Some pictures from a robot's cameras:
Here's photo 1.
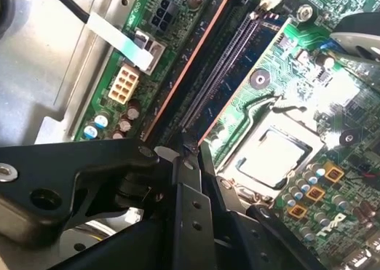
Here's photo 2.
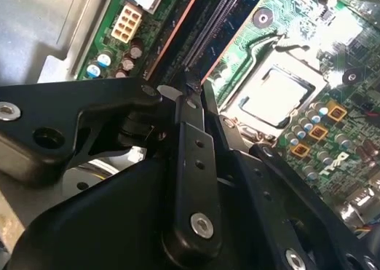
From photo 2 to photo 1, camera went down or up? up
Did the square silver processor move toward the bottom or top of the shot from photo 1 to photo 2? top
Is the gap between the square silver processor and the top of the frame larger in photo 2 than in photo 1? no
